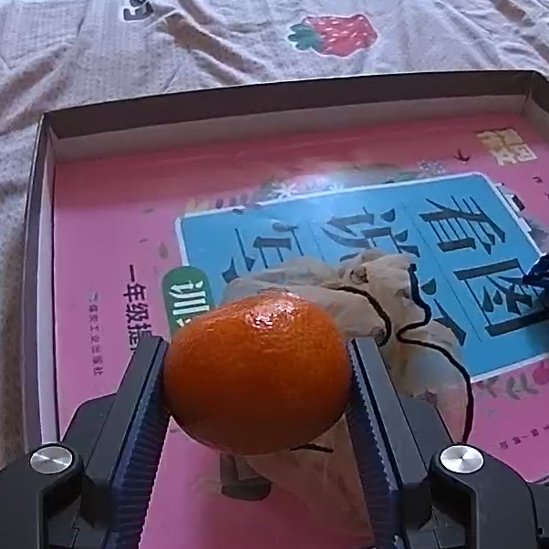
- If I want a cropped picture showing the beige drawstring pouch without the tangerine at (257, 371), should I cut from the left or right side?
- Left.
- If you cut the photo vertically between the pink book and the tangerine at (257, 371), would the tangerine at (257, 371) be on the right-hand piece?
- Yes.
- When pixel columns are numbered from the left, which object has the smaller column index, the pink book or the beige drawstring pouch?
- The pink book.
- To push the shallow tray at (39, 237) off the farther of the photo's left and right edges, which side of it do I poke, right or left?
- Left.
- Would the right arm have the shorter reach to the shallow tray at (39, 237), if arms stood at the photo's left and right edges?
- No.
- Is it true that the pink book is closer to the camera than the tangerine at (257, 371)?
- No.
